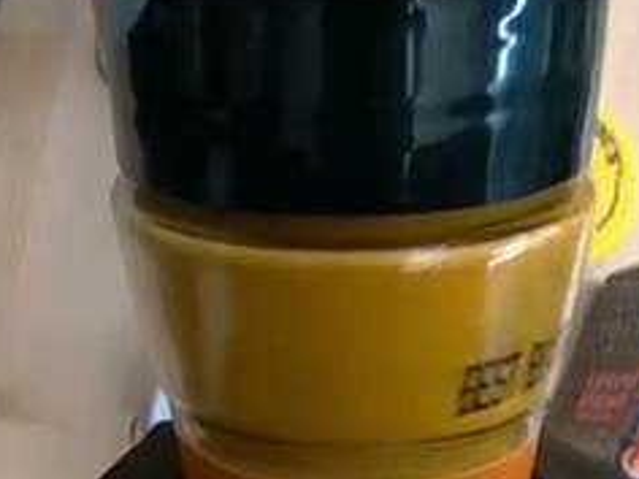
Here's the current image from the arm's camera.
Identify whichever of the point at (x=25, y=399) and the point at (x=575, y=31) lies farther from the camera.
the point at (x=25, y=399)
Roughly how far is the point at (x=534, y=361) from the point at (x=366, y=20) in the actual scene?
3.3 cm
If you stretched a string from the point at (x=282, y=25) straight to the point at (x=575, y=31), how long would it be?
2.4 cm
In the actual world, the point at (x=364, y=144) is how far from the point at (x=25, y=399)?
24.1 cm
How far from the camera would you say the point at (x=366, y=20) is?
6.5 cm
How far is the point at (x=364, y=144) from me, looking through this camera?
6.8 cm
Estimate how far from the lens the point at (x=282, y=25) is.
6.6 cm
